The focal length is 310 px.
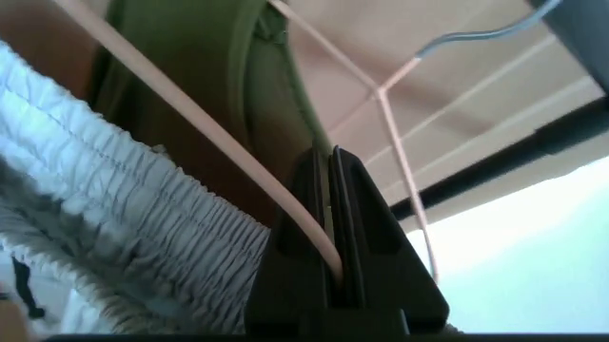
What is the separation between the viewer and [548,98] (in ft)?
1.756

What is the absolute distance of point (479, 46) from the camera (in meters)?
0.398

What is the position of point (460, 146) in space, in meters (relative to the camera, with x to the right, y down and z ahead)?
(0.337, -0.052, 0.664)

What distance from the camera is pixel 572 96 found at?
1.790 ft

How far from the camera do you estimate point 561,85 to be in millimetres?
505

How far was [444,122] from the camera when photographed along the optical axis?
559mm

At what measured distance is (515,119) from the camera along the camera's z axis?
1.922ft

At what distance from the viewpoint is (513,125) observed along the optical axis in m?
0.609

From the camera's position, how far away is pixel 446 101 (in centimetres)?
49.6

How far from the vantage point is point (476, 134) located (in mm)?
623
